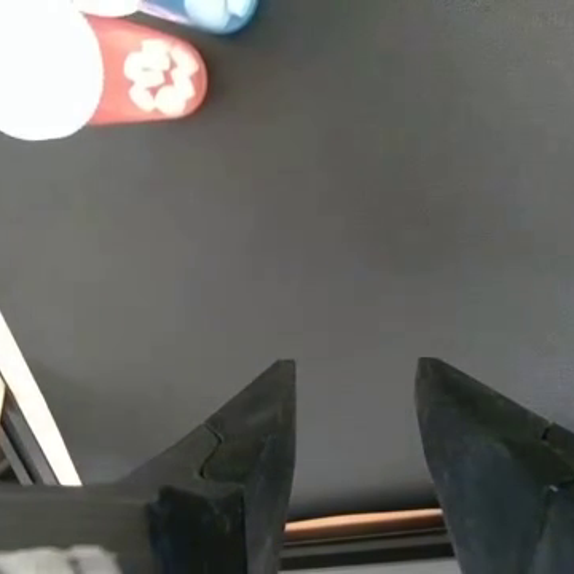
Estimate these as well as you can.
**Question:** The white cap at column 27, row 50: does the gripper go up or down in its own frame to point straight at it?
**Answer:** Move the gripper up.

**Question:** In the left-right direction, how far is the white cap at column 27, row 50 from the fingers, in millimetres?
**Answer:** It comes to 61 millimetres left.

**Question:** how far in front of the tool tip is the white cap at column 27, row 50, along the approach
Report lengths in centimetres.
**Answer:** 0.7 centimetres from the fingertips.

